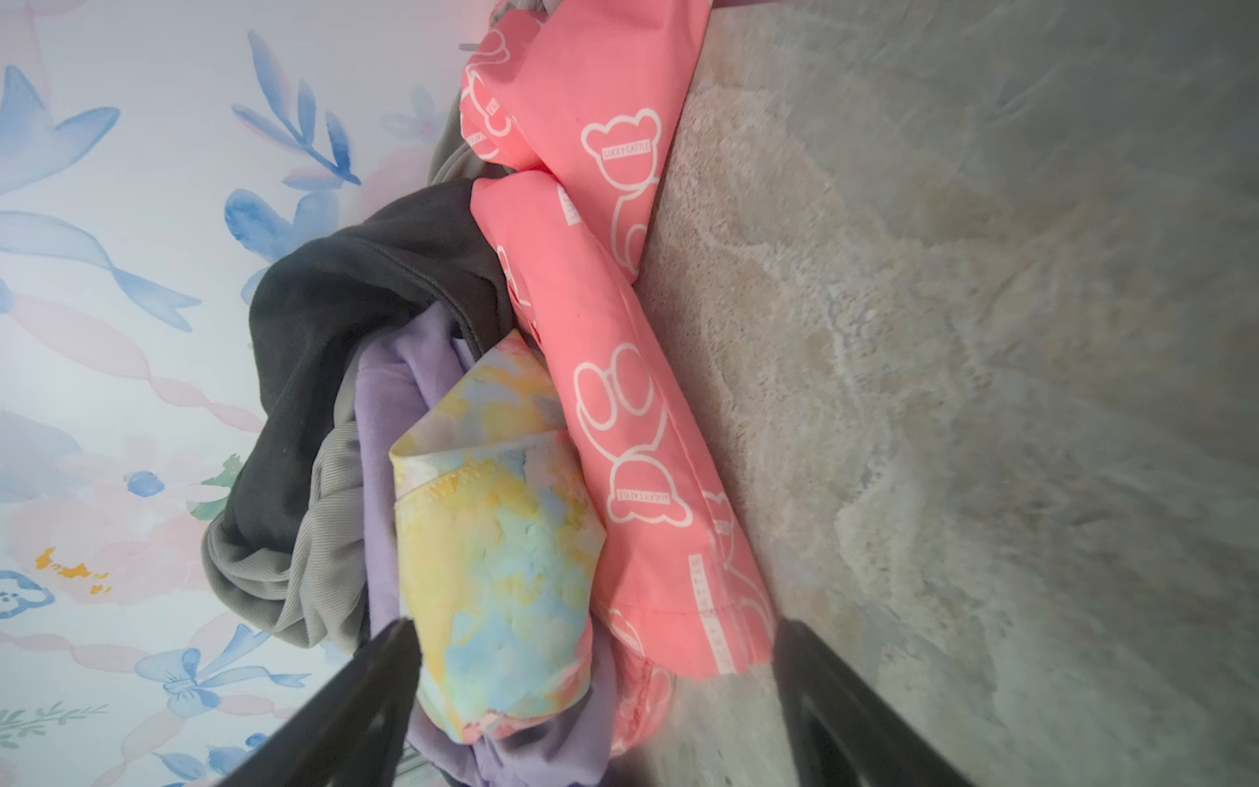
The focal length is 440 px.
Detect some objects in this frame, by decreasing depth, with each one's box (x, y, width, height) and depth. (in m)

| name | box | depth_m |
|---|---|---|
| black cloth | [221, 180, 292, 373] | 0.208 |
| purple cloth | [354, 304, 264, 483] | 0.201 |
| gray ribbed cloth | [202, 332, 178, 322] | 0.183 |
| pink bear print cloth | [460, 0, 249, 283] | 0.181 |
| pink bear print cloth | [471, 171, 305, 508] | 0.162 |
| yellow tie-dye cloth | [390, 331, 215, 412] | 0.155 |

